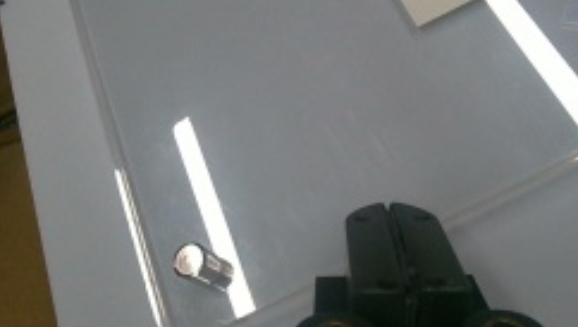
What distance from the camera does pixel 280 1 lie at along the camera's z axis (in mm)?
153

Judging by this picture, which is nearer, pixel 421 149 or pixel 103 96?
pixel 421 149

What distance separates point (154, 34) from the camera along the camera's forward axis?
15.9 cm

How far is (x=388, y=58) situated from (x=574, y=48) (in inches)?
1.77

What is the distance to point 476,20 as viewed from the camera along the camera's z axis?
5.22 inches

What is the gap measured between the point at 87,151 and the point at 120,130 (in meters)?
0.011

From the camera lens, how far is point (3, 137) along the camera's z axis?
7.58 inches

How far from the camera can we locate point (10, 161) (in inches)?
7.35

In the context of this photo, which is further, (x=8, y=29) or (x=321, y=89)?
(x=8, y=29)

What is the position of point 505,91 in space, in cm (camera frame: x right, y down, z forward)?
(5.2, -1.7, 12.2)

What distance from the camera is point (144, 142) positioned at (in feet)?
0.476

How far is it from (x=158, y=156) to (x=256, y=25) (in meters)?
0.046

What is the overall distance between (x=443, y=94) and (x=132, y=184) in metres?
0.083

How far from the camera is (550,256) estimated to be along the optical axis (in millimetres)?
101

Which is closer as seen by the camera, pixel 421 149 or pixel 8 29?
pixel 421 149

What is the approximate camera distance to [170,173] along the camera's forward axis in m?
0.140

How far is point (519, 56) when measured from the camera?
0.125 m

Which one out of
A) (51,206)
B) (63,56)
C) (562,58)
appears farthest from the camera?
(63,56)

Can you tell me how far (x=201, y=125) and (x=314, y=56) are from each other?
0.116 ft

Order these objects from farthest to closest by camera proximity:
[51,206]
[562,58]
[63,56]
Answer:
1. [63,56]
2. [51,206]
3. [562,58]

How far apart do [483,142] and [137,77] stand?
0.317 feet

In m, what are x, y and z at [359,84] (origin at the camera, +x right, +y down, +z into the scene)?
(0.018, -0.020, 0.136)

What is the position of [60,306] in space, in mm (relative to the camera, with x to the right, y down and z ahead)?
(-57, 36, 133)
